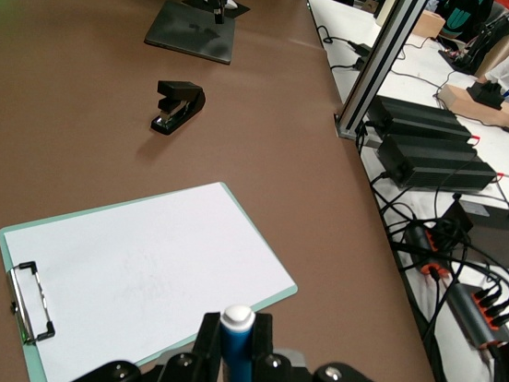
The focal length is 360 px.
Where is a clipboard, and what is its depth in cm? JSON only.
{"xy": [133, 272], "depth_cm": 43.0}
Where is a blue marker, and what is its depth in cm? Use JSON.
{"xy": [237, 320], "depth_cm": 14.1}
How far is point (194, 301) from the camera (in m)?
0.428
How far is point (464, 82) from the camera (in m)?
1.411
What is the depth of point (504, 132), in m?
1.149
